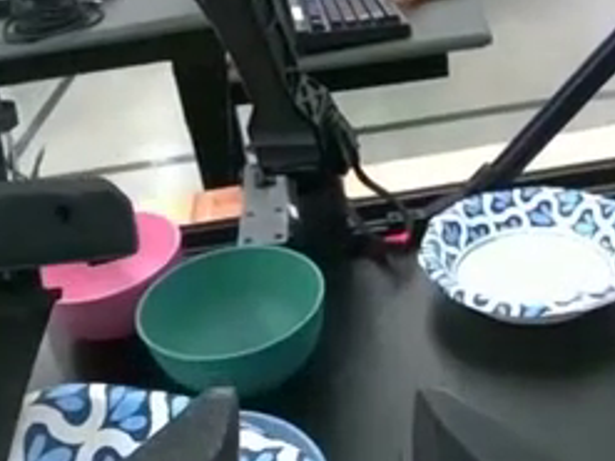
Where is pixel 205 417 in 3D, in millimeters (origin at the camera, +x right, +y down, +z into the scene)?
(-12, 22, 92)

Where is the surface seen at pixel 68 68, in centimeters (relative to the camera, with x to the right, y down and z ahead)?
(-34.1, -22.8, 113.7)

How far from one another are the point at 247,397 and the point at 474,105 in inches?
103.87

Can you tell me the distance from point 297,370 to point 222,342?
0.223 feet

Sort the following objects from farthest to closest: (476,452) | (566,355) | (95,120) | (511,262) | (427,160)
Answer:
(95,120) > (427,160) > (511,262) > (566,355) > (476,452)

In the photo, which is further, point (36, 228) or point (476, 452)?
point (36, 228)

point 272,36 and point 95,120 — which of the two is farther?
point 95,120

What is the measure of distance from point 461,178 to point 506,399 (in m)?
0.32

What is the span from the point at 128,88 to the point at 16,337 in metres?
3.72

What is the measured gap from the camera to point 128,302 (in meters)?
0.67

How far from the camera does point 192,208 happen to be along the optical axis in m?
0.92

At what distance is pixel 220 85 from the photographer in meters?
1.15

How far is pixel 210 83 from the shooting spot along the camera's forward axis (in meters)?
1.15

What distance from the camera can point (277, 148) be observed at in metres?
0.72

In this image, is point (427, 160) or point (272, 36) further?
point (427, 160)

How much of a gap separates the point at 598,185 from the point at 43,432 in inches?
25.14

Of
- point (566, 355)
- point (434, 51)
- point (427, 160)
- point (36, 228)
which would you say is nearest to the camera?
point (36, 228)

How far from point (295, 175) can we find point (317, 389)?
23.0 centimetres

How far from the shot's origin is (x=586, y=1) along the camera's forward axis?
3.86 m

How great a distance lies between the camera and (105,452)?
0.33 m

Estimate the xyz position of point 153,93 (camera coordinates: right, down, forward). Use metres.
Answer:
(-0.730, -0.635, 3.775)

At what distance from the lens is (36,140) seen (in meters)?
3.51

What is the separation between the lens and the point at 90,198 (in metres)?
0.25
